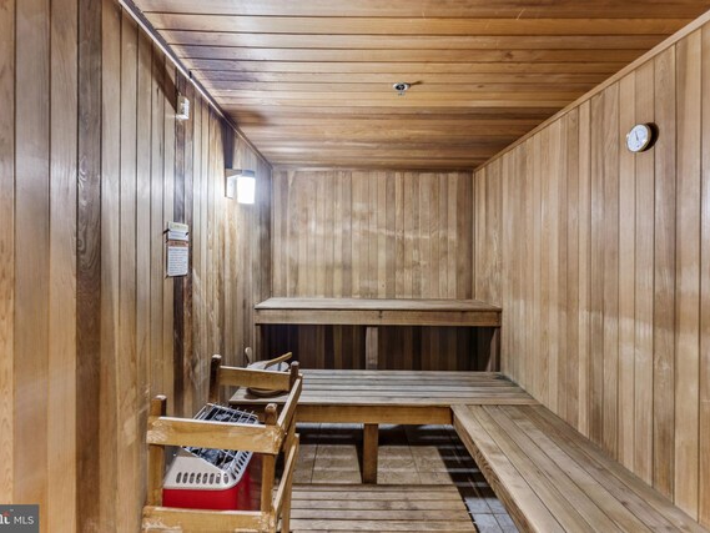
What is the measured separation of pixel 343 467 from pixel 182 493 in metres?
1.80

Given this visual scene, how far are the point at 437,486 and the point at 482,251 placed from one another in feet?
6.76

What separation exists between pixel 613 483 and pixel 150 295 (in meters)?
2.08

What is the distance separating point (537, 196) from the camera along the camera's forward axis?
2.56m

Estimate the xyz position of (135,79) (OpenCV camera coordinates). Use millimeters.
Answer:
(-797, -679, 1374)

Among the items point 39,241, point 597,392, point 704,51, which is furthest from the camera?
point 597,392

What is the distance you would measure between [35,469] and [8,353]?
1.05ft

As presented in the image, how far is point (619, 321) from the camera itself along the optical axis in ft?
5.91

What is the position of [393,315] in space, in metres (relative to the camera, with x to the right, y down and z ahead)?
(0.33, 0.42, 3.27)

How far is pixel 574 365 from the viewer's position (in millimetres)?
2157

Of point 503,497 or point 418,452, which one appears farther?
point 418,452

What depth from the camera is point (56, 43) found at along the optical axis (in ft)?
3.30

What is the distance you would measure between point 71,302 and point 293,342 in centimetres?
291

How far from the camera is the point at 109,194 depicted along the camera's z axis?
1222 millimetres

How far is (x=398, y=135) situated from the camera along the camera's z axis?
9.03 ft

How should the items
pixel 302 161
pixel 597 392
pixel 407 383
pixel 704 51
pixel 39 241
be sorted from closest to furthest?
pixel 39 241 < pixel 704 51 < pixel 597 392 < pixel 407 383 < pixel 302 161

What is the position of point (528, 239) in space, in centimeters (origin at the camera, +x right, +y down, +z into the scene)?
(122, -19, 270)

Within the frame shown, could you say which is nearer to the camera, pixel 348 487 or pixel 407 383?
pixel 348 487

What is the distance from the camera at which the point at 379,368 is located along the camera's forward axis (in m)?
3.91

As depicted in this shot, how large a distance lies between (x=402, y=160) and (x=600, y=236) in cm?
193

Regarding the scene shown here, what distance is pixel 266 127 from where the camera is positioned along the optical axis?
2616 mm

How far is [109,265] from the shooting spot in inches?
48.2

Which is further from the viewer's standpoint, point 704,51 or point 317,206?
point 317,206
